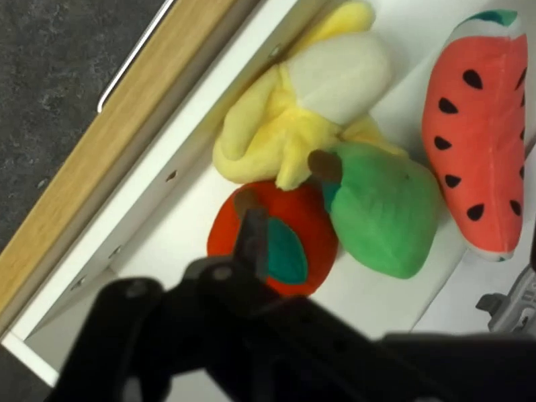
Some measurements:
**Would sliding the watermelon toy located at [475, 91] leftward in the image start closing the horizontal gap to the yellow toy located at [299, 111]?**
yes

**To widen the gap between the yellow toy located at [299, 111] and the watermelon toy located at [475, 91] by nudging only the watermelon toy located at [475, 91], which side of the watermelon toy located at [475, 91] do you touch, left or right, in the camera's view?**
left

